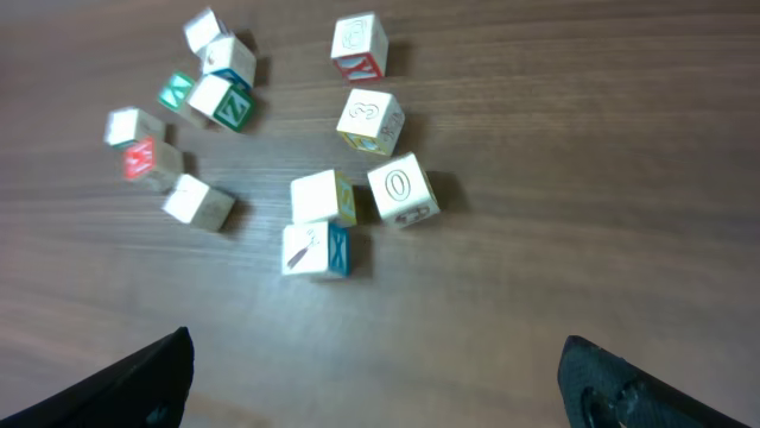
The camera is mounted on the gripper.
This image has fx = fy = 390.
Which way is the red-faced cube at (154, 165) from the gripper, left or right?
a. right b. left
b.
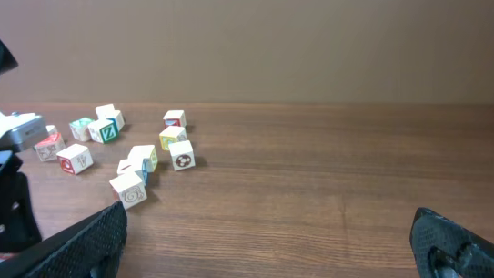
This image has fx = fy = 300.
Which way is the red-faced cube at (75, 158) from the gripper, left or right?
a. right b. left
b.
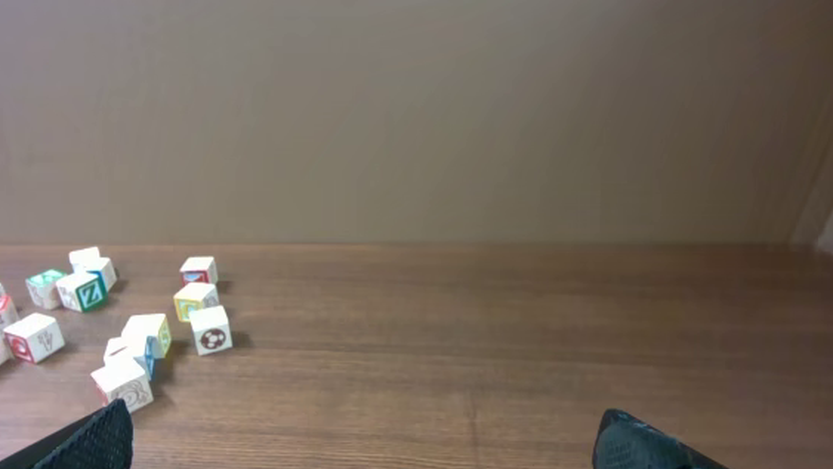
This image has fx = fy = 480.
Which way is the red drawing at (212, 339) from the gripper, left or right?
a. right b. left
b.
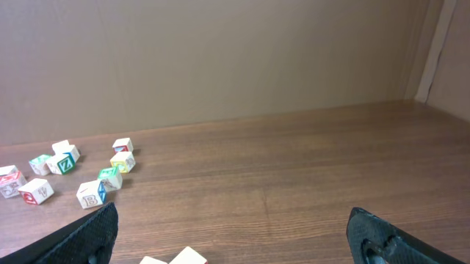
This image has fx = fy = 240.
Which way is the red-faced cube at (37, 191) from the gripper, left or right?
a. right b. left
b.
